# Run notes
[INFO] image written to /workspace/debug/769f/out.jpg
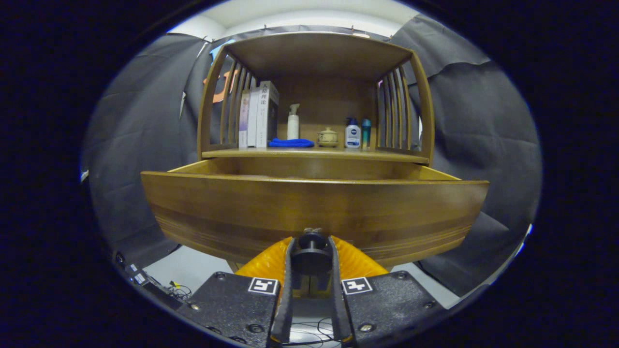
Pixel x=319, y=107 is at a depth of 0.59 metres.
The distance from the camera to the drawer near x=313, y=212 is 0.14 metres.
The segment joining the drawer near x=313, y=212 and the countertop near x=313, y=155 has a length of 0.17 metres.
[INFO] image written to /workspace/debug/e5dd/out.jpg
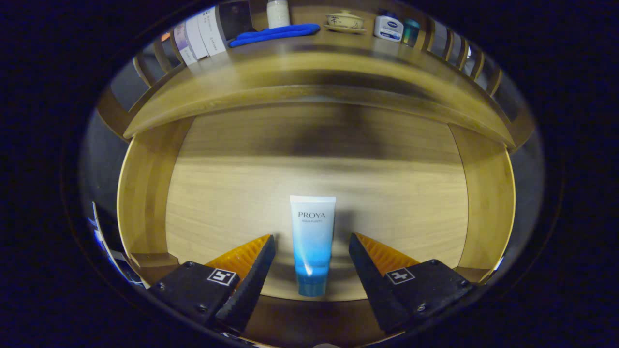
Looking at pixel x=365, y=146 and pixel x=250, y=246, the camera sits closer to pixel x=250, y=246.
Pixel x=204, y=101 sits 0.07 metres from the camera.
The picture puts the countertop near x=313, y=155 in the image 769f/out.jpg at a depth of 0.29 metres.
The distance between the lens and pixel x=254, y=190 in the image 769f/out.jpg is 0.14 metres.
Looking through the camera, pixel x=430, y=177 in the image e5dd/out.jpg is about 0.16 metres away.
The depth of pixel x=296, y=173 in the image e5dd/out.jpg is 0.17 metres.
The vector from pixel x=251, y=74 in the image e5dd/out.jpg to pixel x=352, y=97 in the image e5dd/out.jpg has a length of 0.07 metres.
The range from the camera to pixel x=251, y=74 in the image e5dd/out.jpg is 0.08 metres.
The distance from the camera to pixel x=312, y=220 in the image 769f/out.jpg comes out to 0.15 metres.
